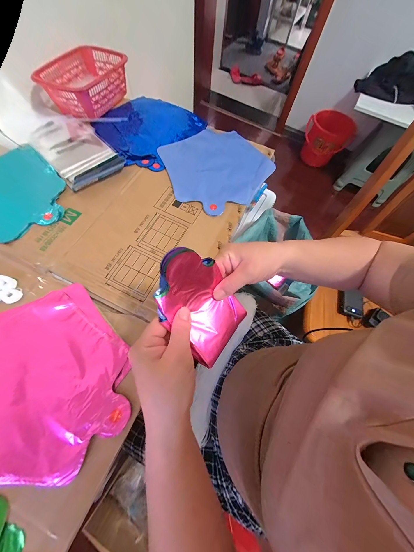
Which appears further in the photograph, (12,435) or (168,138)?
(168,138)

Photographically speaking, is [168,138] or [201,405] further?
[168,138]

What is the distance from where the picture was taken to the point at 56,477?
0.235 metres

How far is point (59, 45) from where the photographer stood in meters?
1.068

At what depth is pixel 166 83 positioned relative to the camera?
3.466 ft

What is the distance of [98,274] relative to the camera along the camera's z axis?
0.340m

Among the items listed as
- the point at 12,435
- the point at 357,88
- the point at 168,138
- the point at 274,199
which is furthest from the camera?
the point at 357,88

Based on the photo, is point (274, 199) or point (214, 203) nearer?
point (214, 203)

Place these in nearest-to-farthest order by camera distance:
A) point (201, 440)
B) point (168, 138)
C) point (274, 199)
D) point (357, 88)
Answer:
point (201, 440) → point (168, 138) → point (274, 199) → point (357, 88)

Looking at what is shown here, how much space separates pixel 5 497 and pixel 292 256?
451 mm

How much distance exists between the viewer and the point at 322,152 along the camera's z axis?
5.478 feet

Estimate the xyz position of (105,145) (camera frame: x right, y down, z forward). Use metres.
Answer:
(-0.233, -0.299, 0.455)

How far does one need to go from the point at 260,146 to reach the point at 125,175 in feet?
1.119

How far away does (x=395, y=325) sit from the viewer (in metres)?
0.202

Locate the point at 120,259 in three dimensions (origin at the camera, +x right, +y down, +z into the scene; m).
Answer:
(-0.154, -0.030, 0.355)

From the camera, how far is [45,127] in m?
0.499

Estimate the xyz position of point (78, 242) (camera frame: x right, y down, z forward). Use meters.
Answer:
(-0.236, -0.062, 0.363)

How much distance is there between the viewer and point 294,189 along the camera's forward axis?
1.660 m

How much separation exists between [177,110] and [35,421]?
714 millimetres

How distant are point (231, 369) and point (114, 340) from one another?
259 mm

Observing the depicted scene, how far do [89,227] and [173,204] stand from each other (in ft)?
0.546

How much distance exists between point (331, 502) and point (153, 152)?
1.948 feet

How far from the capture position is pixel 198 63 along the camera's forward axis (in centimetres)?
184.4
